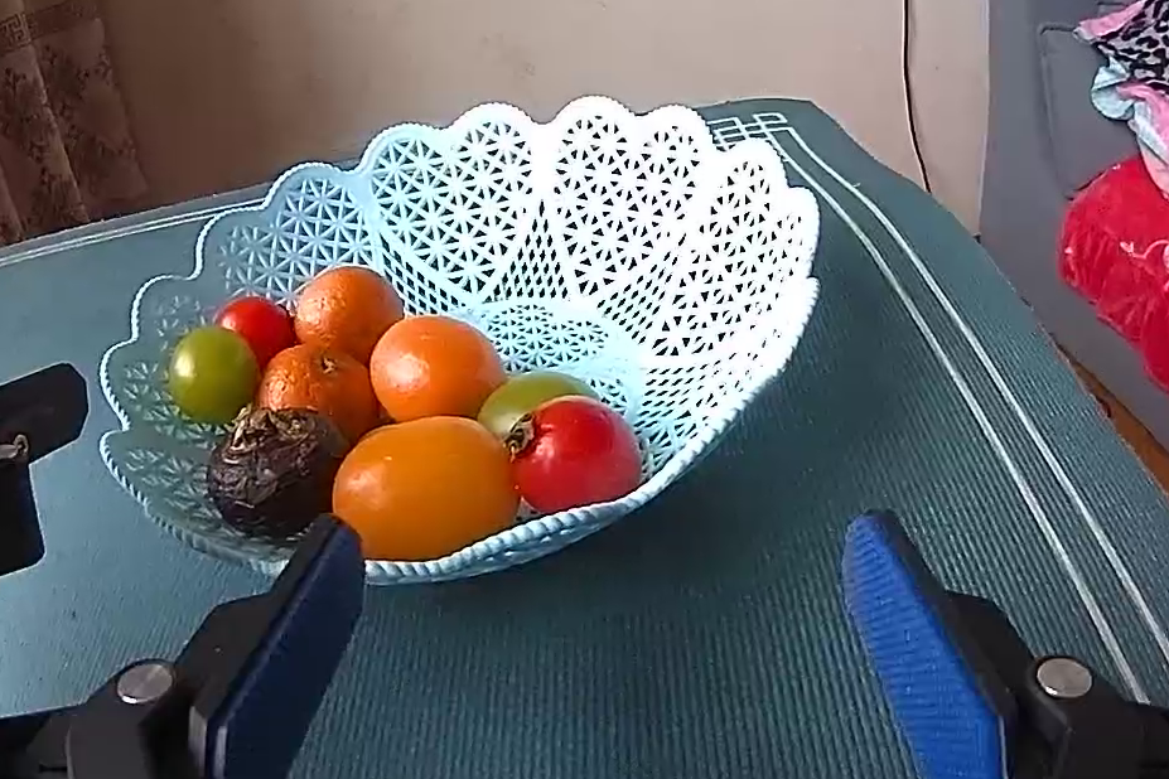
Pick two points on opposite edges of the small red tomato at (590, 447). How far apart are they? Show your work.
Physical size ≈ 2.8 cm
Opposite edges: (514, 462), (636, 439)
Size in the image = √((636 - 514)² + (462 - 439)²) = 124 px
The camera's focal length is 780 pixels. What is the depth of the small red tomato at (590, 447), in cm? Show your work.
Depth = focal length × physical size / size in the image = 780 × 2.8 / 124 = 17.6 cm
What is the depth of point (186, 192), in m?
1.358
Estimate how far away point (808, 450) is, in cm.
22.0
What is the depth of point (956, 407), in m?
0.224
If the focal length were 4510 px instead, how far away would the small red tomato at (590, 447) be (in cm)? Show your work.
Depth = focal length × physical size / size in the image = 4510 × 2.8 / 124 = 101.8 cm
